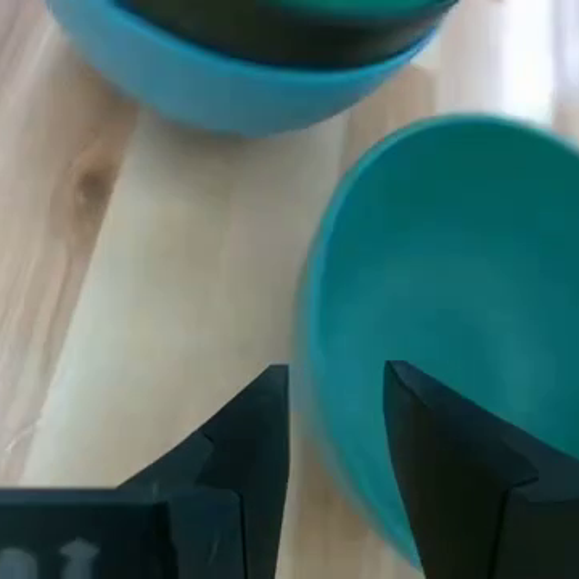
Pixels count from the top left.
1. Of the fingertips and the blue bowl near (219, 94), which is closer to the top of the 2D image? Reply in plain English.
The blue bowl near (219, 94) is closer to the top edge than the fingertips.
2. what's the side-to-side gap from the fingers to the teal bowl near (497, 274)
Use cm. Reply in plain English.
Measured left/right from the fingertips, the teal bowl near (497, 274) sits 7.7 cm to the right.
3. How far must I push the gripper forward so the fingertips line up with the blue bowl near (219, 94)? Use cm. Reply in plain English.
Moving straight along its axis, the tool tip reaches the level of the blue bowl near (219, 94) after 4.3 cm.
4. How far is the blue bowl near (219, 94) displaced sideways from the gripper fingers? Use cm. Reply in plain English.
To line the gripper up with the blue bowl near (219, 94), it needs to move 2.7 cm to the left.
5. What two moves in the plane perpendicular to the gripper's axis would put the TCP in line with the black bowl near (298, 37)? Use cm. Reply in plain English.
Aligning the claw with the black bowl near (298, 37) in the gripper frame takes 0.8 cm to the left and 6.9 cm up.
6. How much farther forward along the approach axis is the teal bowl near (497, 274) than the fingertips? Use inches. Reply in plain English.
The approach depth from the fingertips to the teal bowl near (497, 274) is about 4.3 in.
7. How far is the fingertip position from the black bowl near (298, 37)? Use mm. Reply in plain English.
The distance from the fingertips to the black bowl near (298, 37) is 76 mm.
